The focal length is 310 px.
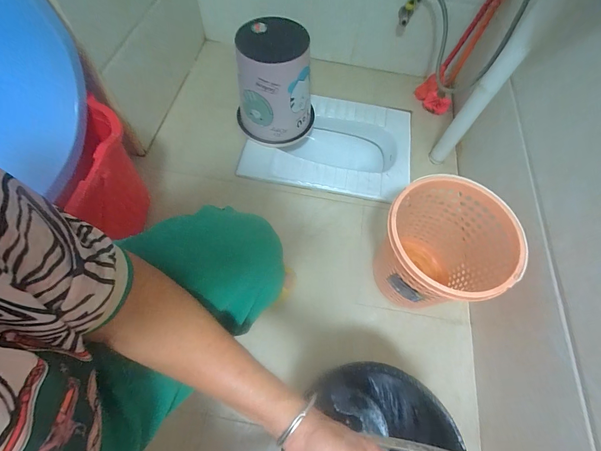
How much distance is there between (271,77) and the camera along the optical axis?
82.6cm

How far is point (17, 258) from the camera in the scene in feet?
0.620

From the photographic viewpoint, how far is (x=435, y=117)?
114.3 cm

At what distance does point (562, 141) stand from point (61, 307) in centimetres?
86.4

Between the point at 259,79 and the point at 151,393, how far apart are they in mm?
783

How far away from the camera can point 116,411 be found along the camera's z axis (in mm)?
335

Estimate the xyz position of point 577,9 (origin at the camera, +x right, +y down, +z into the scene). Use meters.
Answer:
(0.525, -0.408, 0.578)

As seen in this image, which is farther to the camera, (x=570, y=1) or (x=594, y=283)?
(x=570, y=1)

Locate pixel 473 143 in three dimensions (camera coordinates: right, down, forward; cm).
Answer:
(53.9, -25.7, 95.3)

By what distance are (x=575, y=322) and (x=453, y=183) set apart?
0.319 m

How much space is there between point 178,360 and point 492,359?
71.6 centimetres

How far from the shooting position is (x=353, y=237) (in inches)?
34.68

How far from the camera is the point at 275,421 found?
29.1 centimetres

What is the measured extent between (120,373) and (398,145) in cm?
107.3

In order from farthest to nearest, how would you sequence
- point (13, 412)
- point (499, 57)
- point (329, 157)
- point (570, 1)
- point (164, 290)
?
point (329, 157), point (499, 57), point (570, 1), point (164, 290), point (13, 412)

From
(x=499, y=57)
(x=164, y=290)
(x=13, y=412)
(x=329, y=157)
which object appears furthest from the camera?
(x=329, y=157)

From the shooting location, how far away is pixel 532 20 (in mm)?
660

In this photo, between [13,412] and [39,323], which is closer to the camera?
[13,412]

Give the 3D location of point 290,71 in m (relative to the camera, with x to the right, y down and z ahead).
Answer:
(-0.026, -0.418, 0.831)

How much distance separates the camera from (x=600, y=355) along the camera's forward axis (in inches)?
17.37

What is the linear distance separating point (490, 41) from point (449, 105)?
0.211 m

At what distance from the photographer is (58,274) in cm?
21.3
